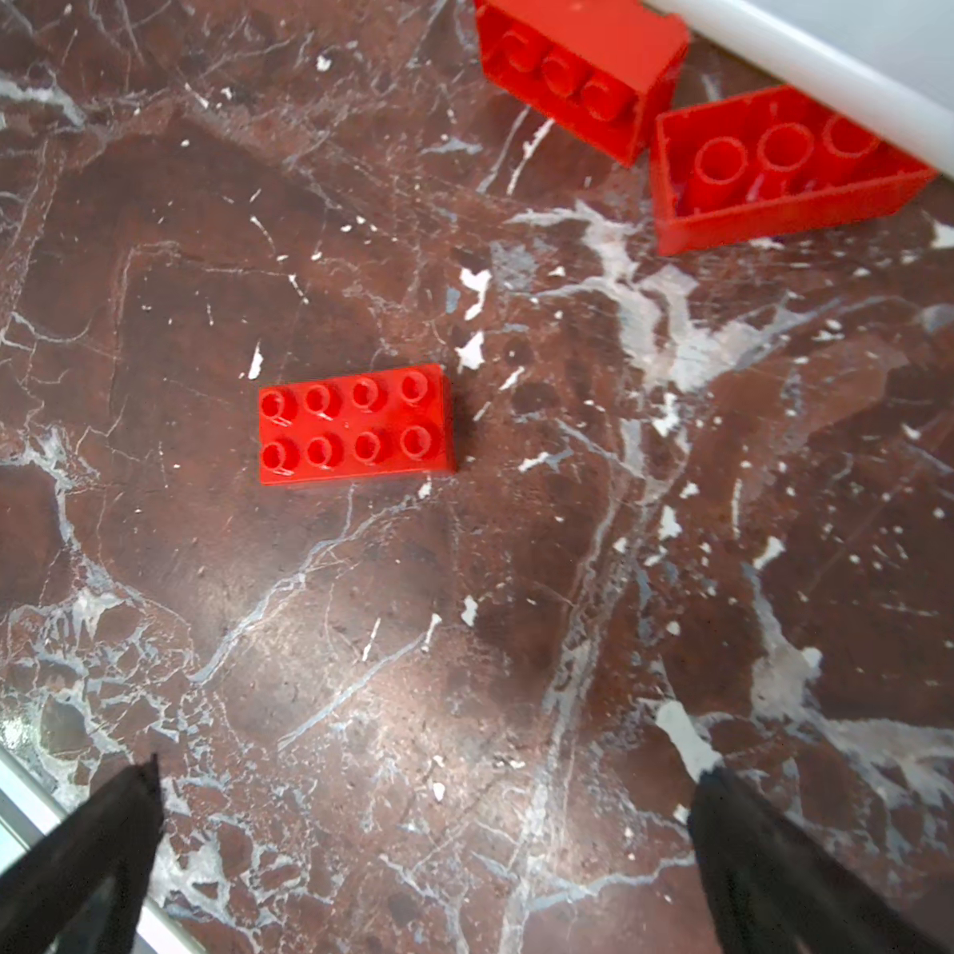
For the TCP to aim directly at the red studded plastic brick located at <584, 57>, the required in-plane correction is 2 inches right and 5 inches up.
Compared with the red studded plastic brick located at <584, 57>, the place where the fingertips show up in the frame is lower.
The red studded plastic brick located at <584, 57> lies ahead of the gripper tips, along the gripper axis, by 5 inches.
